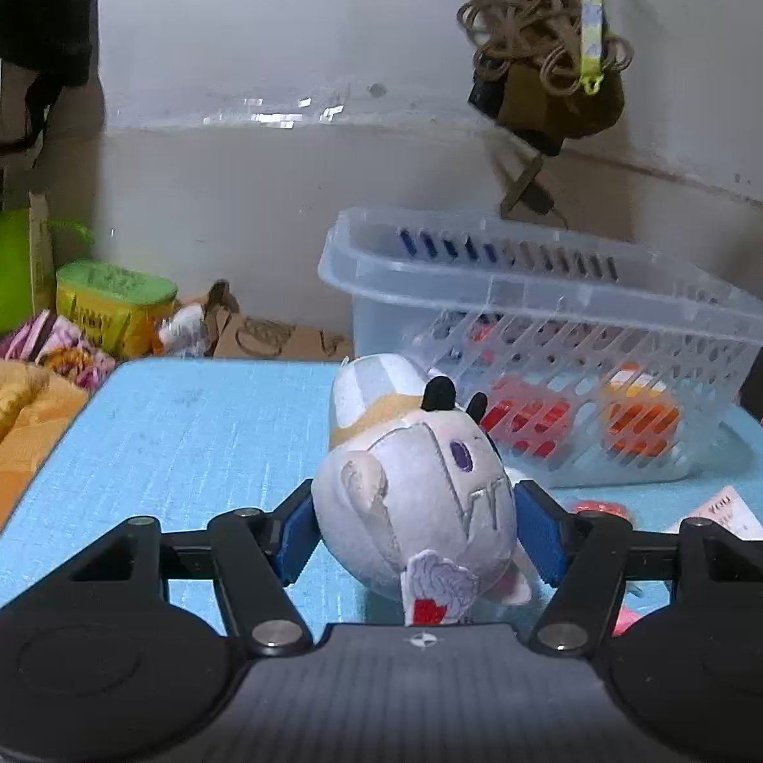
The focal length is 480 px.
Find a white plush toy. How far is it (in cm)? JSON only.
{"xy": [413, 492], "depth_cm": 11.4}
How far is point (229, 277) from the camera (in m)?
1.003
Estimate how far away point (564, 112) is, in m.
0.703
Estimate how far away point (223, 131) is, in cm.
86.2
